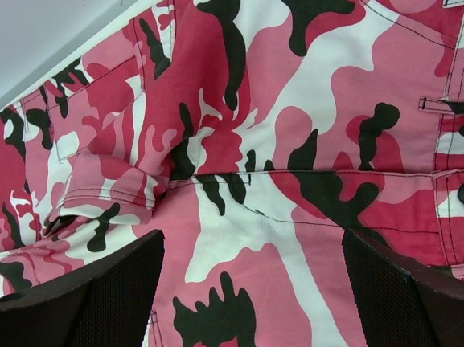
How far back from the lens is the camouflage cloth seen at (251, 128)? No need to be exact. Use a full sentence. Measured from the camera, the camouflage cloth is 11 in away.
